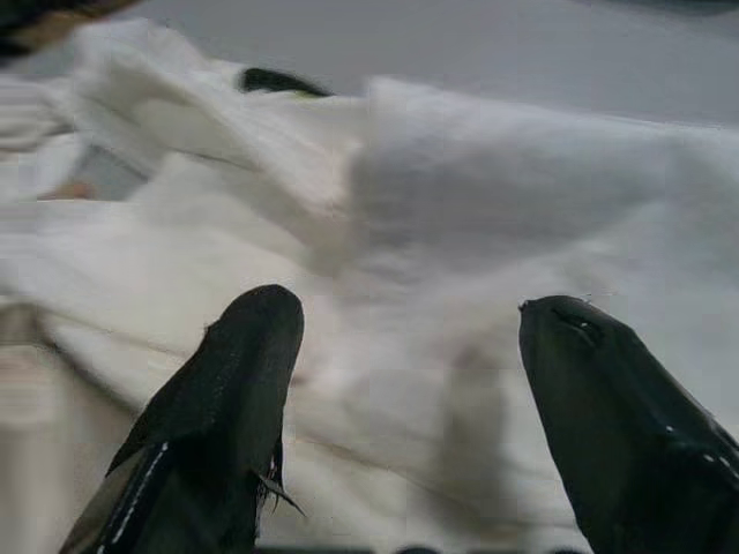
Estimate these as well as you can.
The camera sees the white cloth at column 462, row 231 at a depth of 0.127 m.
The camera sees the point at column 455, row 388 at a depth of 0.119 m.
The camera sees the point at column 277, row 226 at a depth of 0.182 m.
